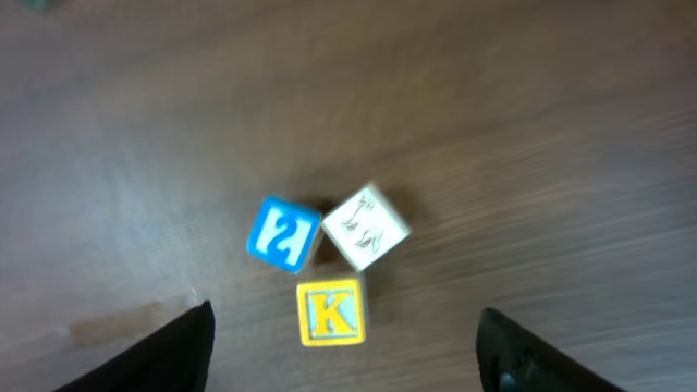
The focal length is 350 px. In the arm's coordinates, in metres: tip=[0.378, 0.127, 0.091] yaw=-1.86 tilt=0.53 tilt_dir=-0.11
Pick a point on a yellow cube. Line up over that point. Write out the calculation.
Yellow cube: pixel (330, 298)
Spot straight below the gripper: (360, 285)
Gap right in the picture ≈ -0.014 m
Gap up in the picture ≈ -0.007 m
Picture right, in the arm's axes = (cos(yaw), sin(yaw)) = (cos(-1.86), sin(-1.86)) = (-0.285, -0.958)
Picture up, in the arm's axes = (-sin(yaw), cos(yaw)) = (0.958, -0.285)
Move = gap right × picture right + gap up × picture up = -0.014 × (-0.285, -0.958) + (-0.007) × (0.958, -0.285) = (-0.003, 0.015) m
Target = tip + move = (0.378, 0.127) + (-0.003, 0.015) = (0.375, 0.142) m
Distance to move = √((-0.003)² + 0.015²) = 0.015 m
Lined up before moving (within 0.02 m)? 0.015 < 0.02, so yes
